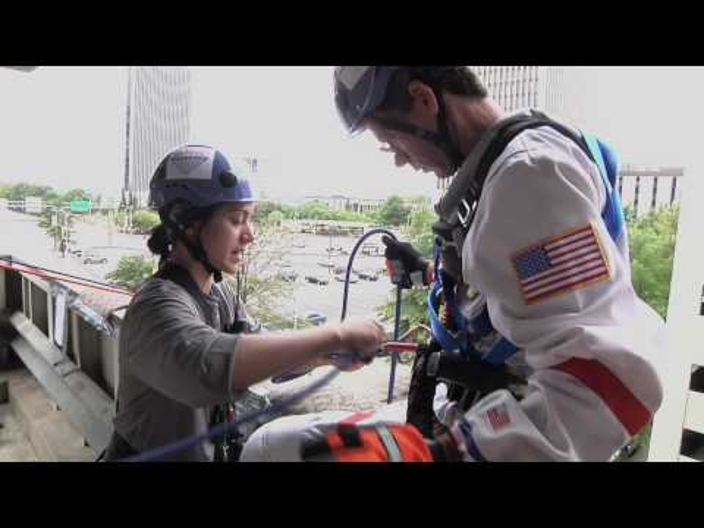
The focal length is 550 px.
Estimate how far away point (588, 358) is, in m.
0.950
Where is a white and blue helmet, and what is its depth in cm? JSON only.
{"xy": [198, 179], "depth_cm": 167.1}
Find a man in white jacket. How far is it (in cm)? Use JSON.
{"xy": [521, 266], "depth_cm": 102.5}
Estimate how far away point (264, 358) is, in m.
1.266
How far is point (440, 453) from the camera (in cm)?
104.8
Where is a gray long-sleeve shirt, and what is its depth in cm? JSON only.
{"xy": [175, 363], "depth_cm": 130.1}
